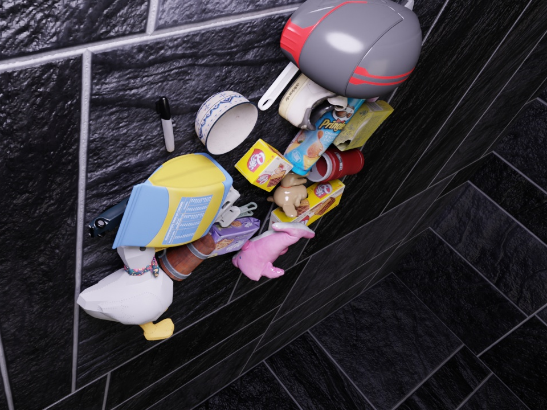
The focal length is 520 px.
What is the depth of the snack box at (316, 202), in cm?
151.1
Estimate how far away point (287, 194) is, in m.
1.248
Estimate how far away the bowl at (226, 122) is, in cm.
91.6
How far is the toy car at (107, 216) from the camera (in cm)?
94.3
